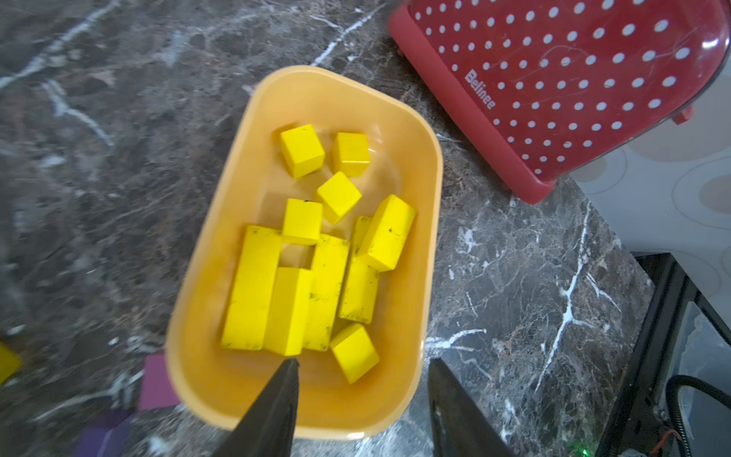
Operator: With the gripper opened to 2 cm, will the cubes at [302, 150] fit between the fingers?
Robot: no
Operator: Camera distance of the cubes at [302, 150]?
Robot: approximately 22.8 cm
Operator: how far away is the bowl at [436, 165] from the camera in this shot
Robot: approximately 22.7 cm
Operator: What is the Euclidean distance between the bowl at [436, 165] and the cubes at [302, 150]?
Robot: approximately 12.0 cm
